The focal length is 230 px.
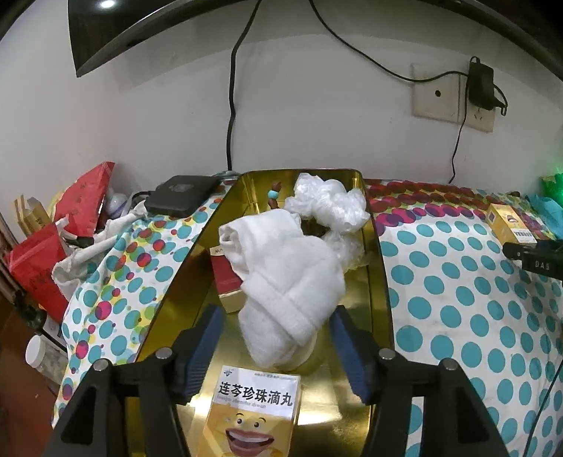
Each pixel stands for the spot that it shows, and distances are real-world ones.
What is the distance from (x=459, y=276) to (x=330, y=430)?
0.19 m

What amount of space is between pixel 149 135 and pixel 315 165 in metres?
0.32

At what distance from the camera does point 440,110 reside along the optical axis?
253 millimetres

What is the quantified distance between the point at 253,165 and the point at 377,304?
1.003ft

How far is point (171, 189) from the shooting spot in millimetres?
358

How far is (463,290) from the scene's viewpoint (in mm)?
170

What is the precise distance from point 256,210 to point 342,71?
0.24m

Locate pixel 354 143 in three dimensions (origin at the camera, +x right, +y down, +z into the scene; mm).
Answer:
(114, -135, 328)

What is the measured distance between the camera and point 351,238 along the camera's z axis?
177 millimetres

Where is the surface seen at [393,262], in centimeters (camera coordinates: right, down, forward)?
(11.5, 3.3, 21.4)

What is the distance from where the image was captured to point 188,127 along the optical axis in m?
0.35

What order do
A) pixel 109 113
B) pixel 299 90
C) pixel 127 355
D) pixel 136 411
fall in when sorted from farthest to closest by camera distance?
pixel 109 113, pixel 299 90, pixel 127 355, pixel 136 411

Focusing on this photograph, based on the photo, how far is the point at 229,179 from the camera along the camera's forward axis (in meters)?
0.39

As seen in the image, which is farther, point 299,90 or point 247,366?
point 299,90

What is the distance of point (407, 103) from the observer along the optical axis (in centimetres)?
26.6

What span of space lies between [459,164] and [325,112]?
0.25 metres

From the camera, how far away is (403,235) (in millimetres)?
243

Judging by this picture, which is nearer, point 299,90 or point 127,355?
point 127,355

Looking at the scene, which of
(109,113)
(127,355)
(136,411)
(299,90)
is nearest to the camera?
(136,411)

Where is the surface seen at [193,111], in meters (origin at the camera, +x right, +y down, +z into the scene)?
(-0.145, -0.200, 0.329)

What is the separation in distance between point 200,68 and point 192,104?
6.4 centimetres

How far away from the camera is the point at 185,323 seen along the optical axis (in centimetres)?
16.5

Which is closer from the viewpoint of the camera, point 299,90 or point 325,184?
point 325,184
